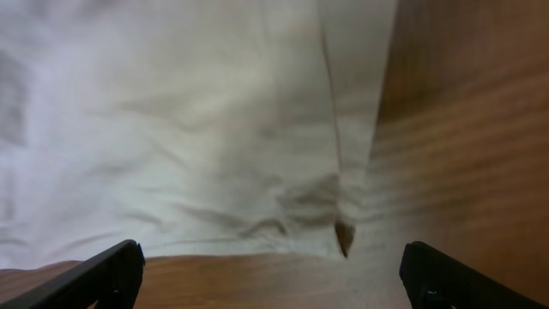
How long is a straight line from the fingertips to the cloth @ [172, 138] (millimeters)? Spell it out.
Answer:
One hundred three millimetres.
